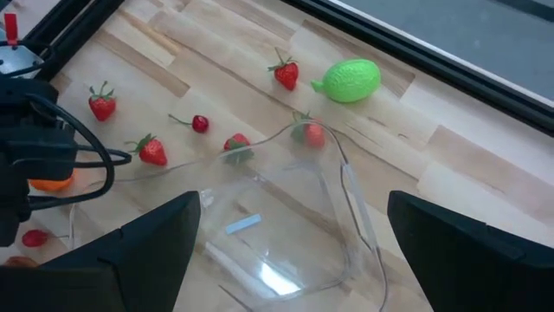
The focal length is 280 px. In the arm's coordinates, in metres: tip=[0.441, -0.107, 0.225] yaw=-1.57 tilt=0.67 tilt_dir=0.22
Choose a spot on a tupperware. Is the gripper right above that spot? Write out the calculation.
Tupperware: pixel (286, 216)
Spot straight below the gripper: (318, 228)
Error right in the image ≈ -0.038 m
Error up in the image ≈ 0.014 m
Image right, in the arm's axes = (cos(yaw), sin(yaw)) = (cos(-1.57), sin(-1.57)) = (0.001, -1.000)
Image up, in the arm's axes = (-sin(yaw), cos(yaw)) = (1.000, 0.001)
Move = error right × image right + error up × image up = -0.038 × (0.001, -1.000) + 0.014 × (1.000, 0.001) = (0.014, 0.038) m
Target = tip + move = (0.441, -0.107) + (0.014, 0.038) = (0.455, -0.069) m
Distance to move = √(0.014² + 0.038²) = 0.040 m
Lined up (within 0.02 m)? 0.040 ≥ 0.02, so no
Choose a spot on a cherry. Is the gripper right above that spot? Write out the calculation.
Cherry: pixel (199, 124)
Spot straight below the gripper: (318, 228)
Error right in the image ≈ -0.146 m
Error up in the image ≈ 0.129 m
Image right, in the arm's axes = (cos(yaw), sin(yaw)) = (cos(-1.57), sin(-1.57)) = (0.001, -1.000)
Image up, in the arm's axes = (-sin(yaw), cos(yaw)) = (1.000, 0.001)
Move = error right × image right + error up × image up = -0.146 × (0.001, -1.000) + 0.129 × (1.000, 0.001) = (0.129, 0.146) m
Target = tip + move = (0.441, -0.107) + (0.129, 0.146) = (0.570, 0.039) m
Distance to move = √(0.129² + 0.146²) = 0.195 m
Lined up (within 0.02 m)? 0.195 ≥ 0.02, so no
